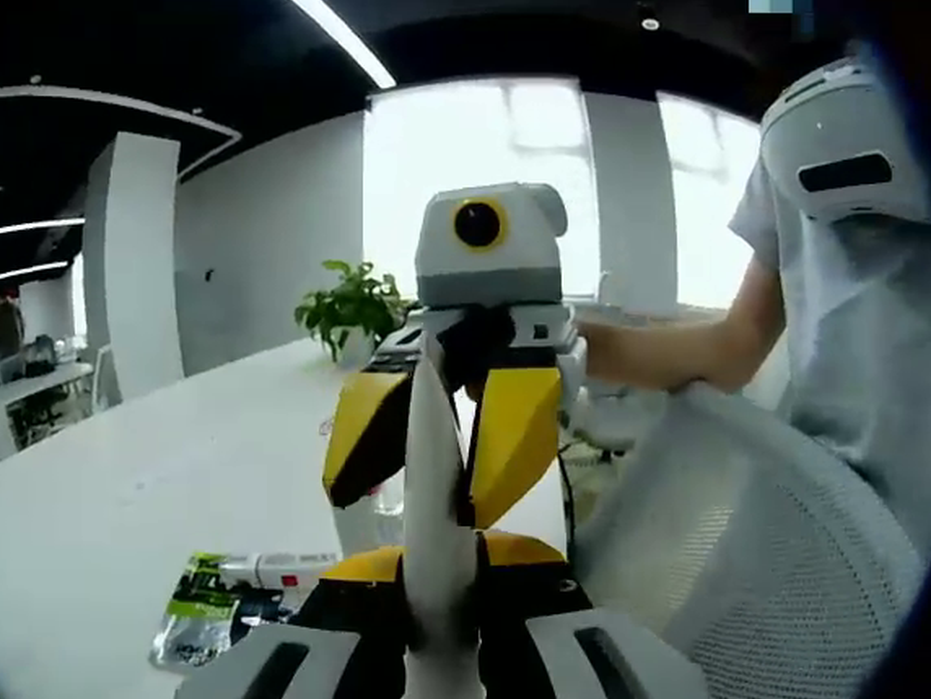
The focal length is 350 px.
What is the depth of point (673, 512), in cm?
19.5
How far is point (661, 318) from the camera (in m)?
2.135
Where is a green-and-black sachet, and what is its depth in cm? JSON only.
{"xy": [205, 585], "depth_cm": 23.7}
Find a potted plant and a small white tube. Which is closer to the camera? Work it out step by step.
Potted plant: at (349, 303), depth ~ 104.9 cm
Small white tube: at (287, 562), depth ~ 25.8 cm
Compare the depths: 25.8 < 104.9
Closer: small white tube
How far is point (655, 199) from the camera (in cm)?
190.9
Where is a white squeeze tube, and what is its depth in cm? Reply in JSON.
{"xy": [438, 457], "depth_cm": 7.5}
